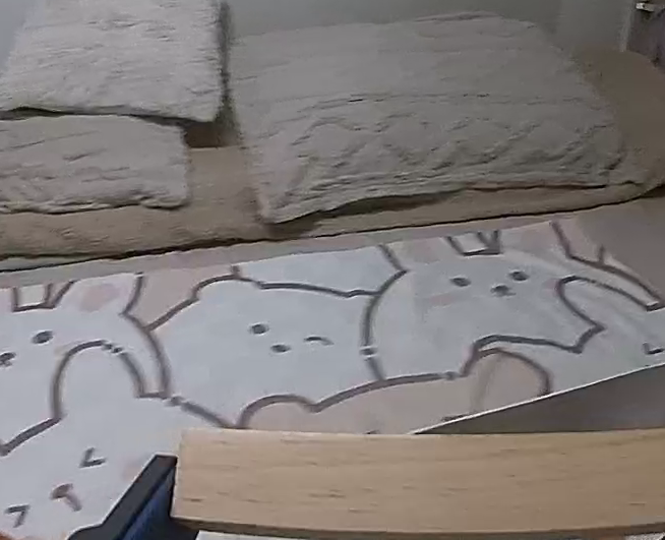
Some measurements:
The depth of point 299,312 is 72 centimetres.
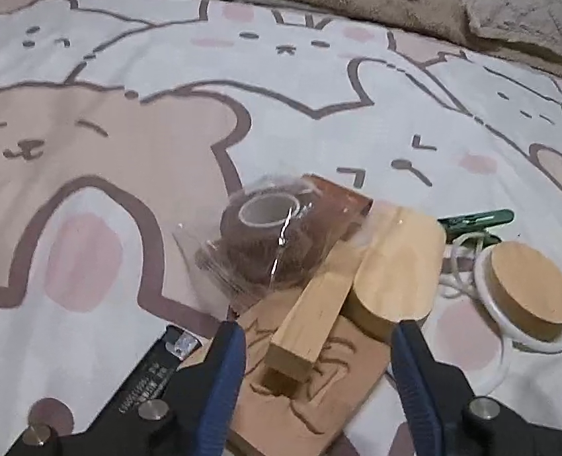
The depth of the tape roll at 266,232 is 18 centimetres.
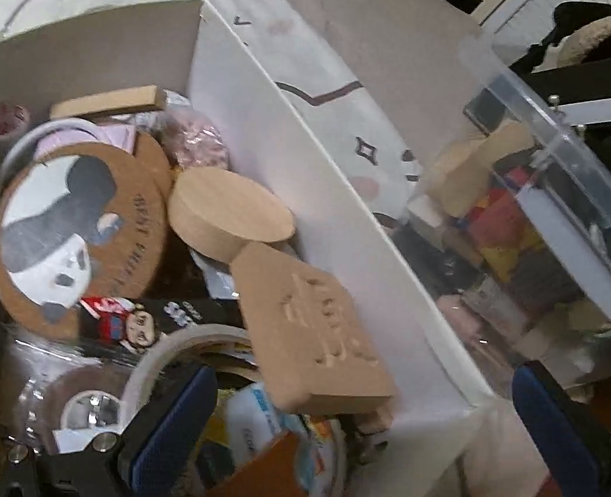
The depth of the round wooden disc at 233,212 is 17 centimetres.
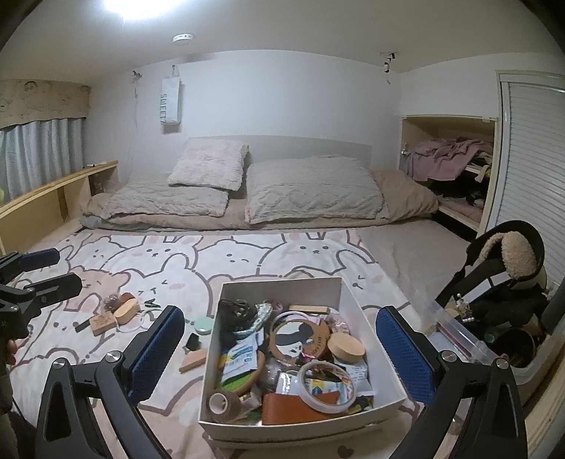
The depth of the white box at 213,361 is 29 centimetres.
